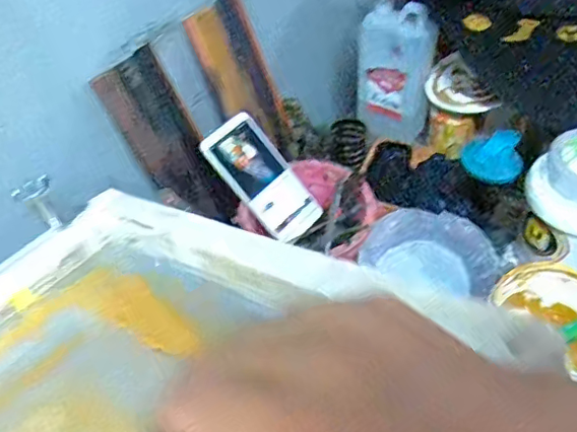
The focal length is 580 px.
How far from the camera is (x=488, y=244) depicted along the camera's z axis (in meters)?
0.70

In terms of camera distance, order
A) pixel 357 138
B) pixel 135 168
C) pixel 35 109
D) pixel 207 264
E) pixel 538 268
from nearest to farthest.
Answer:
1. pixel 207 264
2. pixel 538 268
3. pixel 35 109
4. pixel 135 168
5. pixel 357 138

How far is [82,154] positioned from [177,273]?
303 millimetres

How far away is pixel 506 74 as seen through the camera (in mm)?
882

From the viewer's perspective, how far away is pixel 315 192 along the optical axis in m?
0.71

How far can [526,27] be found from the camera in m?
0.84

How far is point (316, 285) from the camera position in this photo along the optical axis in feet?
1.15

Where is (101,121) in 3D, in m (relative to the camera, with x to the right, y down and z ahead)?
(-0.231, -0.117, 0.710)

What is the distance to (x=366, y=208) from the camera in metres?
0.66

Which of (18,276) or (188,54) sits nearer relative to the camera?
(18,276)

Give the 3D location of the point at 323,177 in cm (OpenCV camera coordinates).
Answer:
(4.3, -4.7, 71.0)

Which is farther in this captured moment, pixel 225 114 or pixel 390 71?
pixel 390 71

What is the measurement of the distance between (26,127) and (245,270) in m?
0.40

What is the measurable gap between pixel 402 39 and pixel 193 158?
0.33 m

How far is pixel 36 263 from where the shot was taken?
1.786ft

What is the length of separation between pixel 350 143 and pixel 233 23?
0.764ft

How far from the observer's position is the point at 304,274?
0.36 metres

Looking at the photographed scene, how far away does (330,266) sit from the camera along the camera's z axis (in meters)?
0.36

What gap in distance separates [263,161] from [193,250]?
257 millimetres

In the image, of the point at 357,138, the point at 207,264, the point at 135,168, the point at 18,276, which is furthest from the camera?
the point at 357,138

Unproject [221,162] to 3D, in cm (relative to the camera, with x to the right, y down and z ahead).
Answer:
(-7.6, -6.1, 65.7)

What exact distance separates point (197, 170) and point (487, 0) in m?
0.51

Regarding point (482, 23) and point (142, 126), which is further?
point (482, 23)
